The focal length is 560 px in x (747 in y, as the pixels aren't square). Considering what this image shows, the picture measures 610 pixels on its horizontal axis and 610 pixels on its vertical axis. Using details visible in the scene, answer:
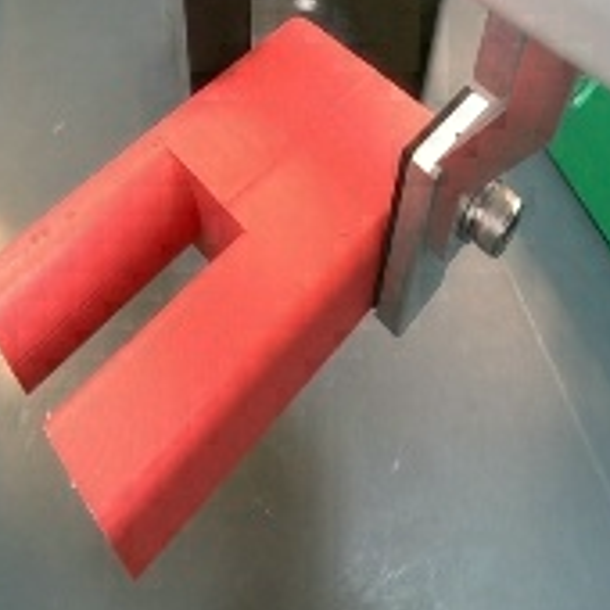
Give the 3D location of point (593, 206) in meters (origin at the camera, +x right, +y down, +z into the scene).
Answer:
(0.139, -0.036, 0.280)

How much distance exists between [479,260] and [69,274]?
19.4 cm

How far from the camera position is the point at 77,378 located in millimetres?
225

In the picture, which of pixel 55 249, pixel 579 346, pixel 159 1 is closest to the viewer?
pixel 55 249

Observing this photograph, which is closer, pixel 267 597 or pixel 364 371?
pixel 267 597

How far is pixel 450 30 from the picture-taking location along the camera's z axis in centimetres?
35.0

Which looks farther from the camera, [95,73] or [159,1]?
[159,1]

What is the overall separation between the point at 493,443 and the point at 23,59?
296mm

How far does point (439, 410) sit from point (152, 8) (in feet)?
0.834

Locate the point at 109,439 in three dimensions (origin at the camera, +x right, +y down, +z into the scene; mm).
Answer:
(-39, 20, 109)

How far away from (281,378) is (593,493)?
15.3 cm

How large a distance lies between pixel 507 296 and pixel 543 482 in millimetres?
67

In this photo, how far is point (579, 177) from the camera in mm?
284

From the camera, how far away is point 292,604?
19.4 centimetres

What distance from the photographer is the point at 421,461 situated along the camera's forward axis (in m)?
0.221

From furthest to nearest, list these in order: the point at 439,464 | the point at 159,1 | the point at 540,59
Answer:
the point at 159,1, the point at 439,464, the point at 540,59

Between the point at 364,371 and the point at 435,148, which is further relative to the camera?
the point at 364,371

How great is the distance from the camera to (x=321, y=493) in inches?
8.37

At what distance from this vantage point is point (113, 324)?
0.240 metres

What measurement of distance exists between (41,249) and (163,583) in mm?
106

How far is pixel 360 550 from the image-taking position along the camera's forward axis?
204mm

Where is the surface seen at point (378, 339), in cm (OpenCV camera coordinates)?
(3.1, 1.1, 24.3)

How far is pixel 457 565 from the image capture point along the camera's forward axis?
20.4 cm
